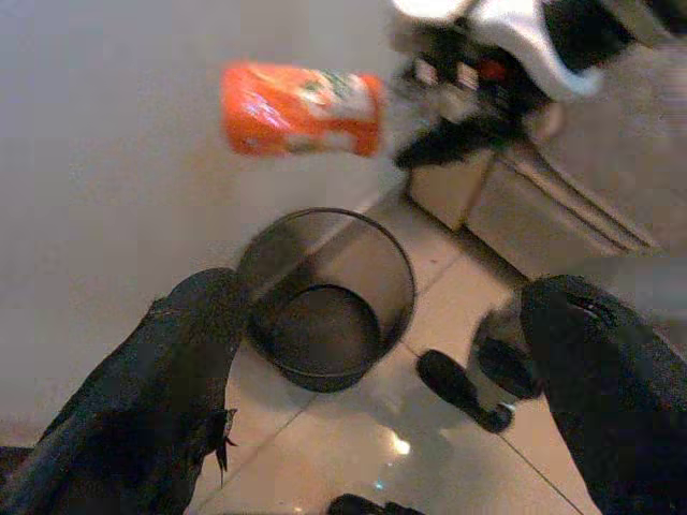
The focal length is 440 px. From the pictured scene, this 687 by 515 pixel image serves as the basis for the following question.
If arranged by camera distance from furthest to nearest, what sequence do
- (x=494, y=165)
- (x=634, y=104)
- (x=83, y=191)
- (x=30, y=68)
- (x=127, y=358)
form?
(x=494, y=165), (x=634, y=104), (x=83, y=191), (x=30, y=68), (x=127, y=358)

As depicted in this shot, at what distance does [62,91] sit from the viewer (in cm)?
31.9

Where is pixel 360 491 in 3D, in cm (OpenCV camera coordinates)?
(2.2, 40.0, 73.9)

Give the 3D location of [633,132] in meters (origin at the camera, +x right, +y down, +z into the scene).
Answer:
(0.366, -0.158, 0.554)

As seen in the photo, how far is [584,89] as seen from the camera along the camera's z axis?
0.200m

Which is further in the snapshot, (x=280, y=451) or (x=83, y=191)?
(x=280, y=451)

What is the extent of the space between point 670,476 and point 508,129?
19.7 cm

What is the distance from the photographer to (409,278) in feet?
2.167

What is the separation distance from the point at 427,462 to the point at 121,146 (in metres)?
0.685

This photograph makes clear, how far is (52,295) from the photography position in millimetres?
444

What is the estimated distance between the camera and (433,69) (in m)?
0.221

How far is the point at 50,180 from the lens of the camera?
359 millimetres

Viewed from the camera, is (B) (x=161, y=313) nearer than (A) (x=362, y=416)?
Yes

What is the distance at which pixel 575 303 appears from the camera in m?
0.083

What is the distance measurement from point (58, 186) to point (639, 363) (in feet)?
1.392

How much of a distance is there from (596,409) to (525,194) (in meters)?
0.733

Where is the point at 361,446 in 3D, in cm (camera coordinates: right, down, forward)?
(2.5, 33.5, 76.8)

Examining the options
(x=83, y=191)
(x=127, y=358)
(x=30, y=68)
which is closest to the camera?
(x=127, y=358)

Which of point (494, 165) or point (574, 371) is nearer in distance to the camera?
point (574, 371)

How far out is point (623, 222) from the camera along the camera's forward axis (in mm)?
657

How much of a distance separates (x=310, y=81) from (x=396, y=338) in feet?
1.507

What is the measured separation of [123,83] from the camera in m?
0.350

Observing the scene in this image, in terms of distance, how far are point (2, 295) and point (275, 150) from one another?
31.8 centimetres
